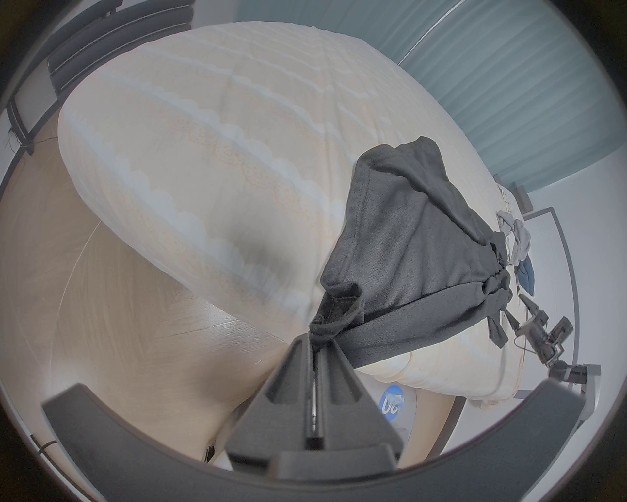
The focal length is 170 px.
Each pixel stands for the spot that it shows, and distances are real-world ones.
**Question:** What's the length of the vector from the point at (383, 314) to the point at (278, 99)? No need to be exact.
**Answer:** 23 cm

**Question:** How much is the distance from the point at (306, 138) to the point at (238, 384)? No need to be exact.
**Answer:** 60 cm

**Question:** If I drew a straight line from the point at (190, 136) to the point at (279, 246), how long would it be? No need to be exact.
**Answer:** 11 cm

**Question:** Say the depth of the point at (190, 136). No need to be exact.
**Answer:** 10 cm

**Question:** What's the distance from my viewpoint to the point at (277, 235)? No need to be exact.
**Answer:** 11 cm

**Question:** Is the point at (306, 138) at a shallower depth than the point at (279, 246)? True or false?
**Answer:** false

